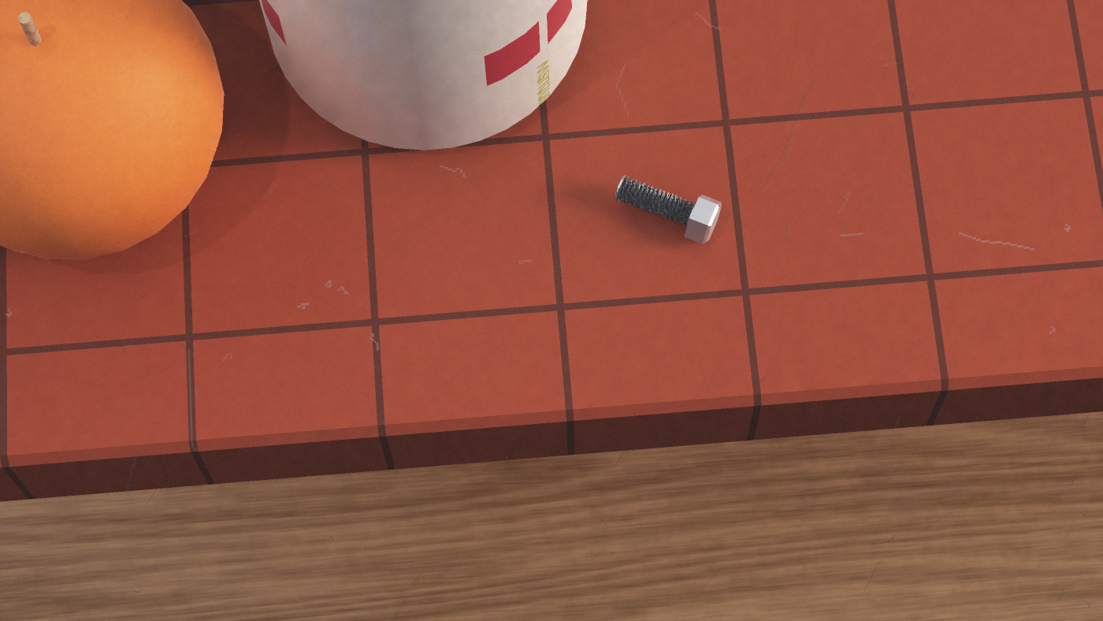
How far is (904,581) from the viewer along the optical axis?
114.3cm

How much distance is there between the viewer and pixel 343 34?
49.0 cm

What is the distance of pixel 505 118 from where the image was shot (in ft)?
1.755

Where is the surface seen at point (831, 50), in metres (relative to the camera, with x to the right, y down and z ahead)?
(0.064, -0.059, 0.552)

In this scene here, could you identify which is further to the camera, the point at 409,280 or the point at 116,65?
the point at 409,280

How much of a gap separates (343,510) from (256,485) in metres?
0.044

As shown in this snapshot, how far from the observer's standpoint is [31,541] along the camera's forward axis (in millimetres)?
1156

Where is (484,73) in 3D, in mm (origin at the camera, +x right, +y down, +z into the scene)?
(-14, -50, 510)

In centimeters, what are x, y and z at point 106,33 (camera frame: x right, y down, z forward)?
(-9.0, -5.6, 49.1)

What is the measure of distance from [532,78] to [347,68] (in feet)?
0.143

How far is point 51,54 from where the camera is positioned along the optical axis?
487 millimetres

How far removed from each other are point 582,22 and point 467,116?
0.037 m

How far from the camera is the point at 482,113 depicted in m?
0.527

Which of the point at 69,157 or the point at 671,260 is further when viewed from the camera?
the point at 671,260

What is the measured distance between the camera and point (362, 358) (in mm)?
529

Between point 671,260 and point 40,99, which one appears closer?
point 40,99

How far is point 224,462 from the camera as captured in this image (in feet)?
1.753

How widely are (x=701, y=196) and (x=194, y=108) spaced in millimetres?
112

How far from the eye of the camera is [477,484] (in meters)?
1.162

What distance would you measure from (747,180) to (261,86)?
112 millimetres

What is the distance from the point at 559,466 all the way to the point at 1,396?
2.137 feet
